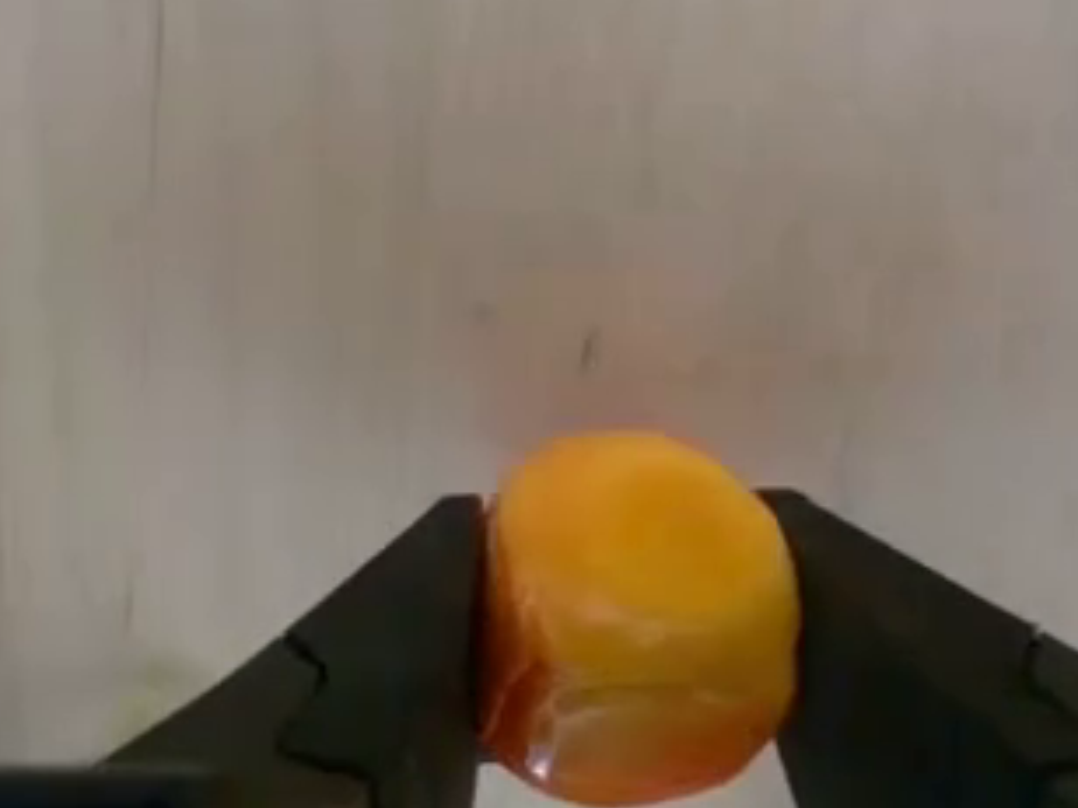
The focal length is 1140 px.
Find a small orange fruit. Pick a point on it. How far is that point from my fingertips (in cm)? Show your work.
Where the fingertips would meet: at (612, 538), depth ≈ 10.9 cm
Small orange fruit: at (642, 610), depth ≈ 8.4 cm
Ahead = object depth - fingertip depth = 8.4 - 10.9 = -2.5 cm
Right of the fingertips ≈ 0.0 cm
Down from the fingertips ≈ 0.1 cm
Straight-line distance = √(ahead² + right² + down²) = √((-2.5)² + 0.0² + 0.1²) = 2.5 cm
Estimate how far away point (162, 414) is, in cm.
12.4
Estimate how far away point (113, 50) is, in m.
0.109
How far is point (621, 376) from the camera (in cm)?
11.7
